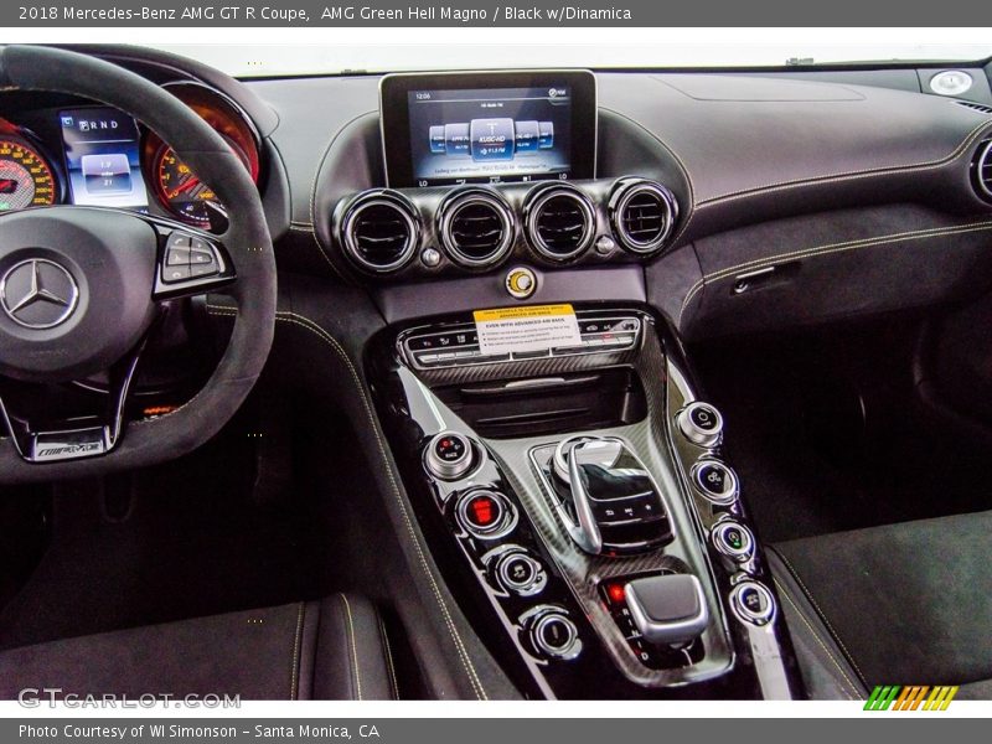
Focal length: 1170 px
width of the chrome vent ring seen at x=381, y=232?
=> 0.078 m
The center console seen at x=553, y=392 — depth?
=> 1.179 m
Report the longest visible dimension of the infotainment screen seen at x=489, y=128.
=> 0.216 m
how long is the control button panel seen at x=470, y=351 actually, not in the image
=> 0.234 m
